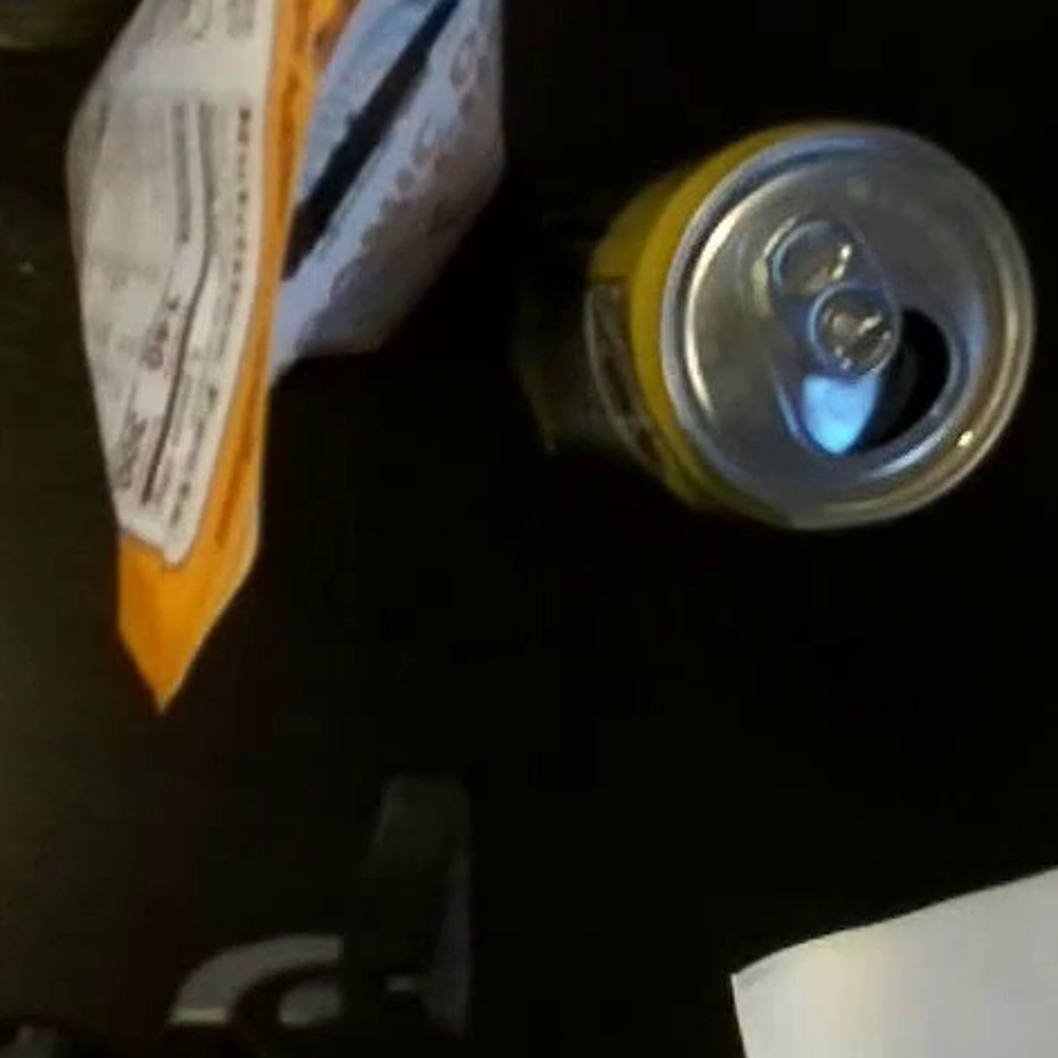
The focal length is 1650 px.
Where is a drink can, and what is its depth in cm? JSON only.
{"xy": [789, 353], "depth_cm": 22.5}
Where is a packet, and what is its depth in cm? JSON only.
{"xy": [290, 117], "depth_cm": 18.5}
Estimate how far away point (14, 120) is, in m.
0.341
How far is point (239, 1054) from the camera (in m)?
0.112
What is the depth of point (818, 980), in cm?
39.6
